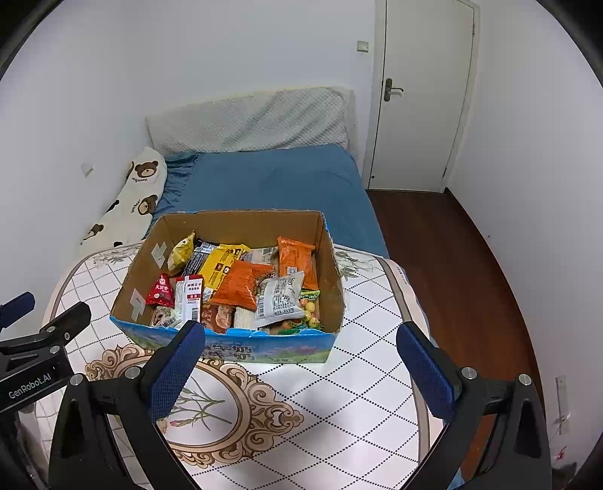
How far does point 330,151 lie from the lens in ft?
4.79

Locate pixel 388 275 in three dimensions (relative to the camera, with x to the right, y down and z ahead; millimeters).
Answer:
(193, 45, 486)

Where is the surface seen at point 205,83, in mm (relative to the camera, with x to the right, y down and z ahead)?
(-640, -1162, 1170)

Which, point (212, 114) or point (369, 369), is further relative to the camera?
point (212, 114)

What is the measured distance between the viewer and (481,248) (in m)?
1.47

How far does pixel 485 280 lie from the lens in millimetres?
1275

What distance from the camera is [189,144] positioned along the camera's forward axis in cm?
144.4

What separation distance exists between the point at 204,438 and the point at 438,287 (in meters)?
1.44

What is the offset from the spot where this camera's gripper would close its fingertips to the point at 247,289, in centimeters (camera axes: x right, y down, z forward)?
(-8.1, 1.7, 22.1)

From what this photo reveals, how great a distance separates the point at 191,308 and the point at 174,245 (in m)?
0.18

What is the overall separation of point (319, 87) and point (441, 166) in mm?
1300

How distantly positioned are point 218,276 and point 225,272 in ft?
0.05

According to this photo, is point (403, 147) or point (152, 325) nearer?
point (152, 325)

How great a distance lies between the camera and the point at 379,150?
166.1cm

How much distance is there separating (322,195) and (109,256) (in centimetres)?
95.4

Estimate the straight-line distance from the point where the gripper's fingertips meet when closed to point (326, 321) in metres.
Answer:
0.23

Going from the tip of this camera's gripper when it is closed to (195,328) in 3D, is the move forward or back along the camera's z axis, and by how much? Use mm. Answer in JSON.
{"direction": "back", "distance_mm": 31}

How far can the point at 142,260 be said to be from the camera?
1.150 ft

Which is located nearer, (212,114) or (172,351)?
(172,351)

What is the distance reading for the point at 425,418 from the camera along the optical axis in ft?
0.82

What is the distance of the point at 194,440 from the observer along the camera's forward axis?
235 millimetres

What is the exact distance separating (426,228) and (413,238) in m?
0.19

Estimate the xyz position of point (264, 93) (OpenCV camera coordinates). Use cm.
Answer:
(-23.3, -105.8, 125.1)

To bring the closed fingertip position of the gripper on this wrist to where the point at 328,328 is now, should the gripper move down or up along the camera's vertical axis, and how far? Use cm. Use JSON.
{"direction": "down", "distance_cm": 7.2}

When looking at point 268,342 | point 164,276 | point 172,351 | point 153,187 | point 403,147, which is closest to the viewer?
point 172,351

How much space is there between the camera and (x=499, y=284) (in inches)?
48.83

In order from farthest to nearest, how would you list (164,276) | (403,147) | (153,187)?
1. (403,147)
2. (153,187)
3. (164,276)
